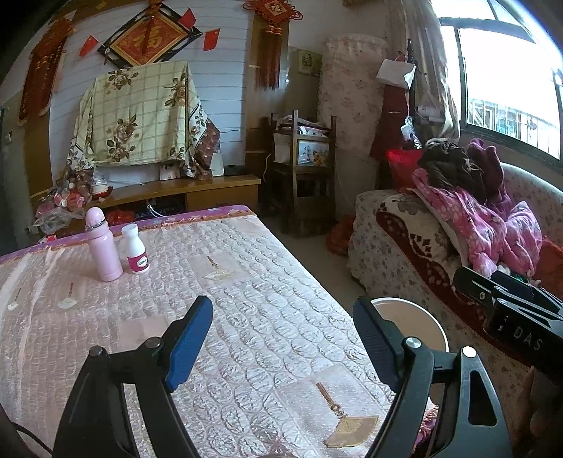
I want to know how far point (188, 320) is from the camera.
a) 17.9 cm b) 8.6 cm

b)

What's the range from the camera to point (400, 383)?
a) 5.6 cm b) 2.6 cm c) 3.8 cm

a)

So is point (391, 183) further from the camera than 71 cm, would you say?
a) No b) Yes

b)

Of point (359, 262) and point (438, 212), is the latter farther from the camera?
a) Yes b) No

b)

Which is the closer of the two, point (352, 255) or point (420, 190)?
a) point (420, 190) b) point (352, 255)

a)

